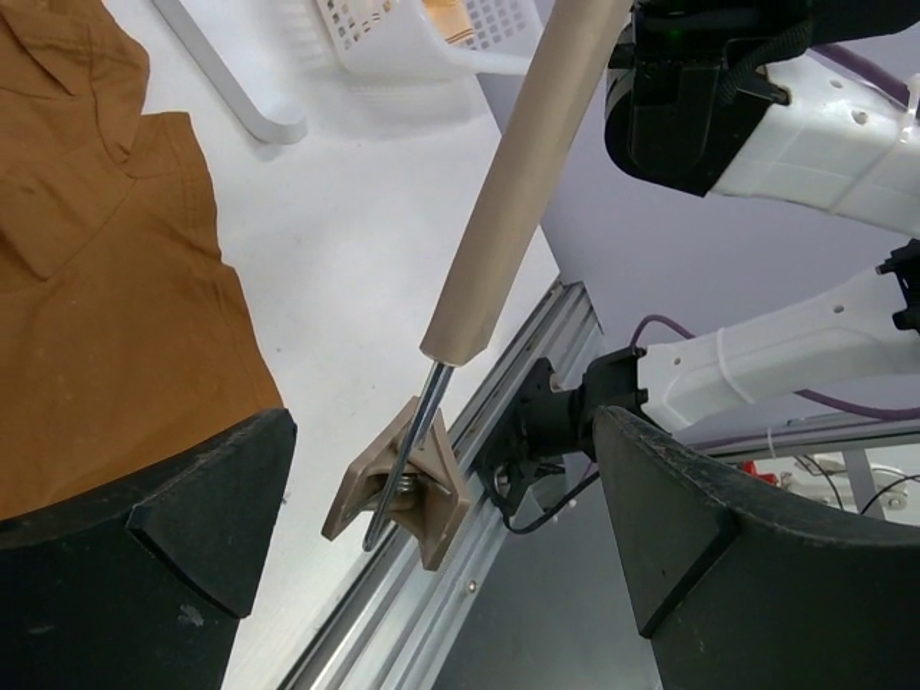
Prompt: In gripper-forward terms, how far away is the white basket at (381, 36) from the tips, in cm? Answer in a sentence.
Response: For the fingertips to be even with the white basket at (381, 36), the arm must advance 37.1 cm.

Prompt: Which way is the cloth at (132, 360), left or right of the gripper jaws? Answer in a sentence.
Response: Measured against the claw, the cloth at (132, 360) lies left.

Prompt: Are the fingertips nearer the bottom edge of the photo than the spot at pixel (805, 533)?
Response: No.

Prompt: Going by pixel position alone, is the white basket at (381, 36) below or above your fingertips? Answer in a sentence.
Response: In the frame, the white basket at (381, 36) is above the fingertips.

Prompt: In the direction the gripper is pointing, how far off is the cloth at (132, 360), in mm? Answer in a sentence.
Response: Along the tool axis, the cloth at (132, 360) sits beyond the tool tip by 88 mm.

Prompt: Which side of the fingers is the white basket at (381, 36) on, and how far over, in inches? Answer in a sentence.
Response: The side offset from the fingertips to the white basket at (381, 36) works out to 2.2 in left.

